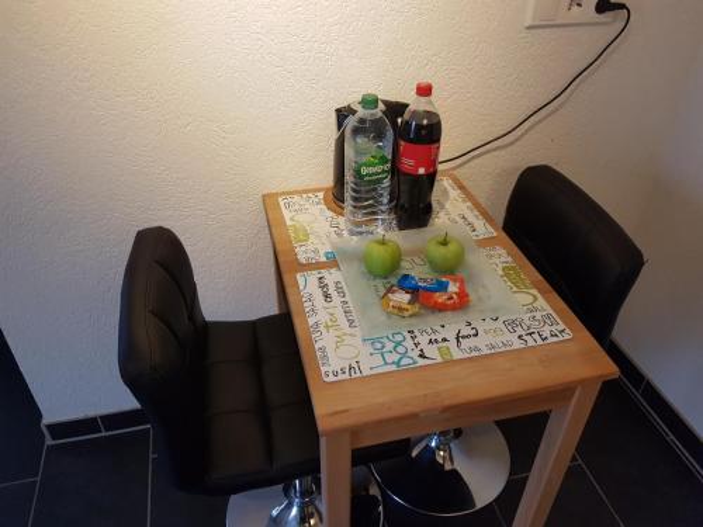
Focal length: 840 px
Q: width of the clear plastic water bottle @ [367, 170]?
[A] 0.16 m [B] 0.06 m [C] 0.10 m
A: C
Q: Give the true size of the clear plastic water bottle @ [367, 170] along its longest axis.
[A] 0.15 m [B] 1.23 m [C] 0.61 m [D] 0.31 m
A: D
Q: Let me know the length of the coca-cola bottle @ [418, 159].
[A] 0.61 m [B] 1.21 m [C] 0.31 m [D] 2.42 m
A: C
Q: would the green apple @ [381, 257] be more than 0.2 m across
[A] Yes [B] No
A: B
